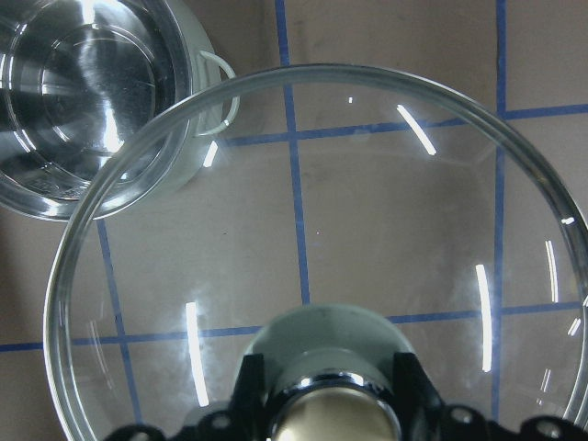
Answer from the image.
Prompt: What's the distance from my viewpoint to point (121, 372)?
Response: About 55.9 cm from the camera.

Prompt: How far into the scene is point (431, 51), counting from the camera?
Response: I'd say 46.9 cm.

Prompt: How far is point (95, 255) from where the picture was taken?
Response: About 52.7 cm from the camera.

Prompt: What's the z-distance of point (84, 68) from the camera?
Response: Around 44.3 cm.

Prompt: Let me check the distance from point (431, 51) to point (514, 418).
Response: My estimate is 47.2 cm.

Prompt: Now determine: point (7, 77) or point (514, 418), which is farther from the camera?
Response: Point (514, 418) is deeper.

